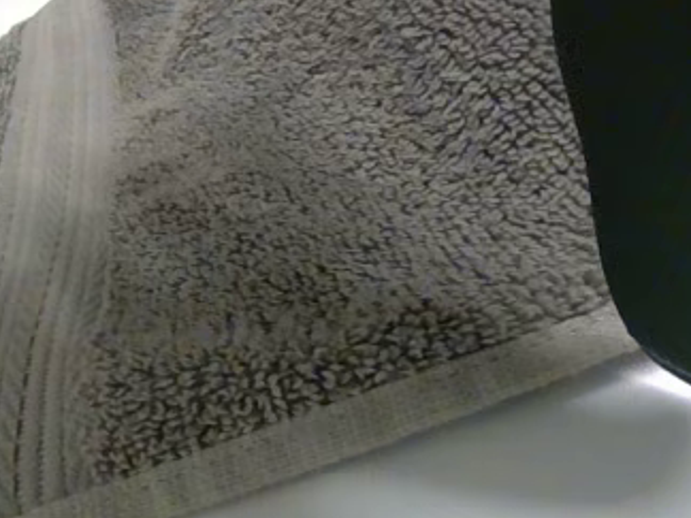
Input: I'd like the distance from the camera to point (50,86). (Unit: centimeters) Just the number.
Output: 26
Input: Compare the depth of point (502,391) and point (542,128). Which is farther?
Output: point (542,128)
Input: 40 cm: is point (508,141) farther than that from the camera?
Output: No.
